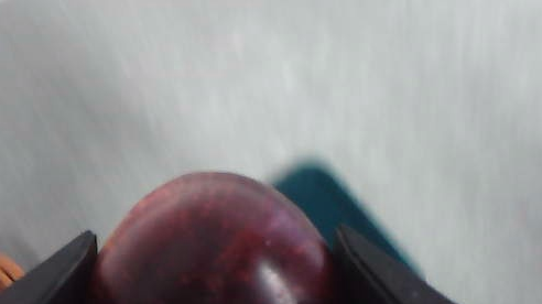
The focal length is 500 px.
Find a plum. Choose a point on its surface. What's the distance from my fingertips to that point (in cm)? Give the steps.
Where the fingertips would meet: at (221, 243), depth: about 12.3 cm
Plum: at (219, 281), depth: about 8.9 cm
Forward = object depth - fingertip depth = 8.9 - 12.3 = -3.4 cm
Right of the fingertips: about -0.1 cm
Down from the fingertips: about -0.2 cm
Total distance = sqrt(forward^2 + right^2 + down^2) = sqrt((-3.4)^2 + (-0.1)^2 + (-0.2)^2) = 3.4 cm
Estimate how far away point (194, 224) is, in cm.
9.6
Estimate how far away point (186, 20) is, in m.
0.597
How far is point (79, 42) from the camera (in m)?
0.568
